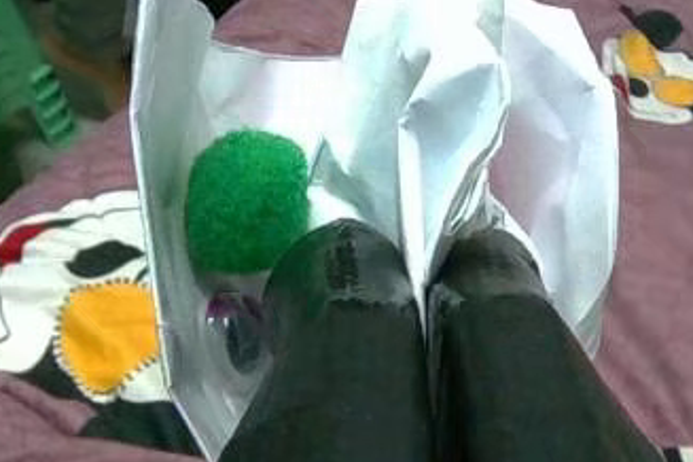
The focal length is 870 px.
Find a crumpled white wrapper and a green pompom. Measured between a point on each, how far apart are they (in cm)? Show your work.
Crumpled white wrapper: pixel (480, 85), depth ~ 8.6 cm
Green pompom: pixel (246, 198), depth ~ 10.5 cm
Difference in the image plane ~ 2.7 cm
Depth difference = 10.5 - 8.6 = 1.9 cm
Straight-line distance = sqrt(difference in the image plane**2 + depth difference**2) = sqrt(2.7**2 + 1.9**2) = 3.3 cm
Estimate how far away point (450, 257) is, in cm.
8.9
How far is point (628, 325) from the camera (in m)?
0.472
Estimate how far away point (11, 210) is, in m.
0.566
